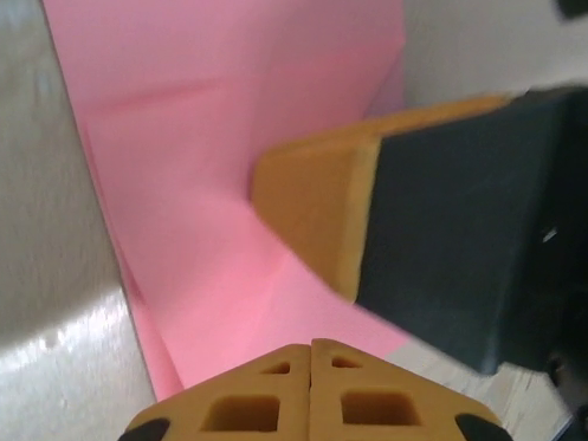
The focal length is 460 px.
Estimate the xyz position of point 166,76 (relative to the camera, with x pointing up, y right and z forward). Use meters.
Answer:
(0.032, -0.028, 0.101)

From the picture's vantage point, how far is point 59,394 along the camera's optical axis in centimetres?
10.7

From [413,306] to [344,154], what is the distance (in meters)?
0.035

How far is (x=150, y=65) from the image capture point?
0.098 m

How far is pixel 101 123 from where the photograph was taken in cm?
9.6

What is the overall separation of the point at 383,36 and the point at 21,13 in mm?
96

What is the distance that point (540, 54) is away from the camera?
0.195 metres

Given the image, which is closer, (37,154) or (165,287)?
(37,154)

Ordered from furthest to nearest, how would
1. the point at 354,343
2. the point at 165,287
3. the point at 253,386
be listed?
1. the point at 354,343
2. the point at 165,287
3. the point at 253,386

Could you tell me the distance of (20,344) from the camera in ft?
0.325

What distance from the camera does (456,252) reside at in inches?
3.61

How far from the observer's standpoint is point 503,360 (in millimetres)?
100

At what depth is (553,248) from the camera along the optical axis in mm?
93

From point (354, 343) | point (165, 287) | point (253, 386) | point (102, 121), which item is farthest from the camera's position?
point (354, 343)

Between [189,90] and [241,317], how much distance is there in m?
0.065

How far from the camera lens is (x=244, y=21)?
4.26 inches

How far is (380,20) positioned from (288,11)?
0.034 metres

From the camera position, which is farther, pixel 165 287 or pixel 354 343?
pixel 354 343

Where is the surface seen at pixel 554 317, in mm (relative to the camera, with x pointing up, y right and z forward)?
(-21, 56, 98)

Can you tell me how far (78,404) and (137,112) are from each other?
0.228 feet

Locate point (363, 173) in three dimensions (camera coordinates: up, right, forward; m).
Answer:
(0.009, 0.014, 0.091)

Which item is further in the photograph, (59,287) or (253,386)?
(59,287)

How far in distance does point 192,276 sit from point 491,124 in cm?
7.9
